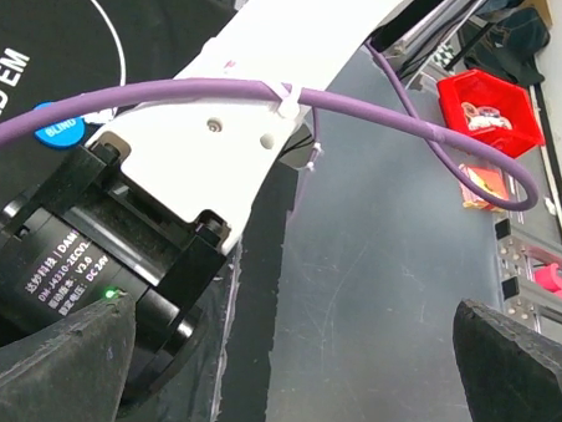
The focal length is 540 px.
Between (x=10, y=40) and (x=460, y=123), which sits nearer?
(x=10, y=40)

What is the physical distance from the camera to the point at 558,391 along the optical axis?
8.6cm

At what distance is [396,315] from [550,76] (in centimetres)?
293.7

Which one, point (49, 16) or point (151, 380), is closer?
point (151, 380)

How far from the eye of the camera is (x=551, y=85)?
3.042 meters

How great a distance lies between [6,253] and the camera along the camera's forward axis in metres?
0.184

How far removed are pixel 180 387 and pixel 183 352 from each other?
30.4 centimetres

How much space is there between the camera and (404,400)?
0.613m

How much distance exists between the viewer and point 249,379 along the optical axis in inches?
20.67

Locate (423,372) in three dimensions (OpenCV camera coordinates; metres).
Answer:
(0.176, 0.200, 0.647)

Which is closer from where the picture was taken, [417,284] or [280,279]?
[280,279]

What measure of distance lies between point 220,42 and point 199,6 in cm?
56.8

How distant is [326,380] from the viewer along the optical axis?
1.871 feet

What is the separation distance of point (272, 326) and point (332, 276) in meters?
0.112

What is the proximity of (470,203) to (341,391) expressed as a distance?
421mm

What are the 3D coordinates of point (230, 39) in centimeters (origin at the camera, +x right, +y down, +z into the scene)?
(-1.9, -6.6, 21.4)

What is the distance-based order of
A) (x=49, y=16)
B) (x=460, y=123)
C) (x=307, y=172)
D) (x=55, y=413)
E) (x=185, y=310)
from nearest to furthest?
(x=55, y=413) → (x=185, y=310) → (x=49, y=16) → (x=307, y=172) → (x=460, y=123)

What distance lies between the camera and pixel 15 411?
88 millimetres

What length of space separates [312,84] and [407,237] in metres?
0.558

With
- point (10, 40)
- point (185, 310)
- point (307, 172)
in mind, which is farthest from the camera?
point (307, 172)

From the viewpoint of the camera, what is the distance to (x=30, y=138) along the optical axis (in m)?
0.525

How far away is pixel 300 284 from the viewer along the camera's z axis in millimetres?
612

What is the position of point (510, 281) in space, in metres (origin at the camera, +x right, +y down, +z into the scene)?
(0.354, 0.109, 0.809)
